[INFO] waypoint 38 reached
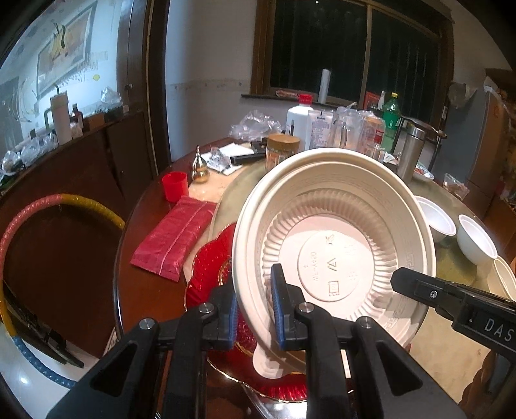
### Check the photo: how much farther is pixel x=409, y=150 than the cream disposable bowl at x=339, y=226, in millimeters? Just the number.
314

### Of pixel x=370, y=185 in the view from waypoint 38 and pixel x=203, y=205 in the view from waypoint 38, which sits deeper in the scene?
pixel x=203, y=205 in the view from waypoint 38

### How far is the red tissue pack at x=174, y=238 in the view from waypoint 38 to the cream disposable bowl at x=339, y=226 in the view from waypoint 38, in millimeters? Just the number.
225

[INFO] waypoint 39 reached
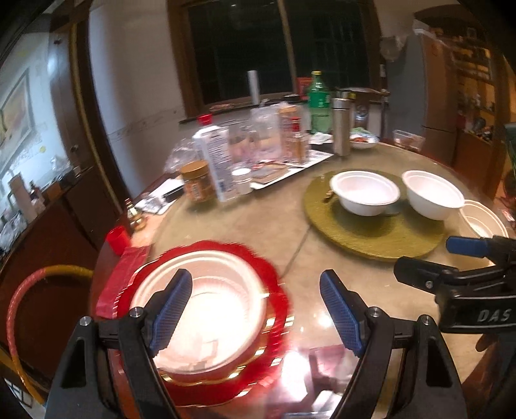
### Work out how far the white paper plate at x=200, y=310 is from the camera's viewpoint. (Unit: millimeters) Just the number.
210

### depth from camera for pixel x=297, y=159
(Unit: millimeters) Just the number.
528

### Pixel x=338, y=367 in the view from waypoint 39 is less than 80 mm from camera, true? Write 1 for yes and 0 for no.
0

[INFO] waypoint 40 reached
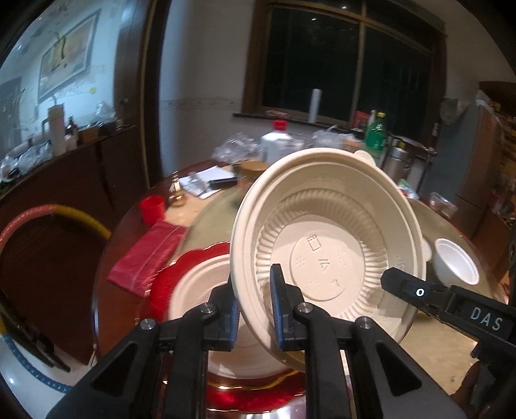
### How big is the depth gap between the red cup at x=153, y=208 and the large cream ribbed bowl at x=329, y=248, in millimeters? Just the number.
233

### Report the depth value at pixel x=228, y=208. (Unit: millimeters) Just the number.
465

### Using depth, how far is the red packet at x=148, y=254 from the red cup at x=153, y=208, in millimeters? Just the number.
119

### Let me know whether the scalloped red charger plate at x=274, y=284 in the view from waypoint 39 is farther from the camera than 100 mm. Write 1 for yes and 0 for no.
1

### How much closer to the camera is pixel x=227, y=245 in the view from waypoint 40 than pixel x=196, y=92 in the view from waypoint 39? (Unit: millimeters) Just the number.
1085

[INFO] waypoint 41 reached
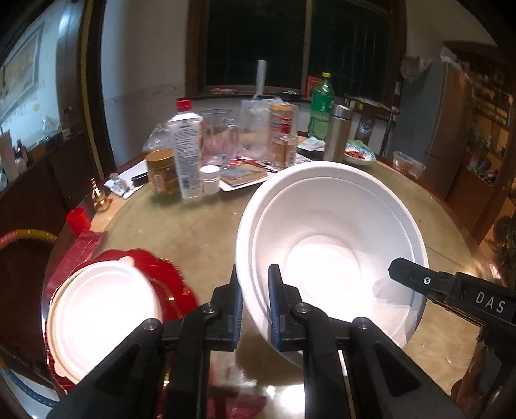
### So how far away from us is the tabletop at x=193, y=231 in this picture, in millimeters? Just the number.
340

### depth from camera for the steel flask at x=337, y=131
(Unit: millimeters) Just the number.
473

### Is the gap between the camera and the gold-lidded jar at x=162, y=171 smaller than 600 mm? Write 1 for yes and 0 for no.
1

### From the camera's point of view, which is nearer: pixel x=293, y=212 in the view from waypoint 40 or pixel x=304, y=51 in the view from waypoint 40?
pixel x=293, y=212 in the view from waypoint 40

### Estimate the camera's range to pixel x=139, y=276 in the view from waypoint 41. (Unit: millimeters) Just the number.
164

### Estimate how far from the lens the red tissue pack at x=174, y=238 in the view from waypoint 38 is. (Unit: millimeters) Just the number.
274

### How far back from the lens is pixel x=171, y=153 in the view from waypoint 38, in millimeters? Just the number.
1745

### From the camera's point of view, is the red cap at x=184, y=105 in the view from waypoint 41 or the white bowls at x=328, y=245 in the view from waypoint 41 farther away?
red cap

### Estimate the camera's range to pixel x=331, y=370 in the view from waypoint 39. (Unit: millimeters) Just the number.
160

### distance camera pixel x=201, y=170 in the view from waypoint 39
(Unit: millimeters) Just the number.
400

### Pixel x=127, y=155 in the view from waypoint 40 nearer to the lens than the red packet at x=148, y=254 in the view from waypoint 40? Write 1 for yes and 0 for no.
0

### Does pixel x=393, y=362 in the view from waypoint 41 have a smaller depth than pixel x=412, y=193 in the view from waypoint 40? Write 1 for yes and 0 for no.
1

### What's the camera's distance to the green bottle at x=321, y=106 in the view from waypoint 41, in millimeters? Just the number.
717

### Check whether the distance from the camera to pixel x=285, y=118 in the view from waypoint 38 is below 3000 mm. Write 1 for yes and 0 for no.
1

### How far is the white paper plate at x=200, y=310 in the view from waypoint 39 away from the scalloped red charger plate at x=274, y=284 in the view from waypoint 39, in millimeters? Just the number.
97

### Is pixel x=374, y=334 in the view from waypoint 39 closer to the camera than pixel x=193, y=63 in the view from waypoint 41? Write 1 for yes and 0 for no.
1

